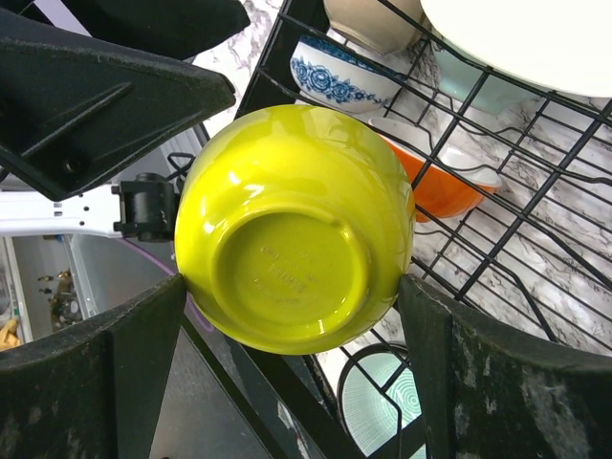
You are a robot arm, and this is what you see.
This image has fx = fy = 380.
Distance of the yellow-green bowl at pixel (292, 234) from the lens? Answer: ~134 mm.
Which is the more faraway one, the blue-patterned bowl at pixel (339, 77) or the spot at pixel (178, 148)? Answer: The spot at pixel (178, 148).
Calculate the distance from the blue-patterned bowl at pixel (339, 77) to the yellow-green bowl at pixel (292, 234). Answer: ~232 mm.
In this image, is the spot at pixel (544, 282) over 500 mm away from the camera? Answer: Nope.
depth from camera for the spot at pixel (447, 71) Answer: ~275 mm.
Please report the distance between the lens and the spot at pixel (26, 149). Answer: ~136 mm.
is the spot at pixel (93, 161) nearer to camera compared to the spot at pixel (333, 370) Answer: Yep.
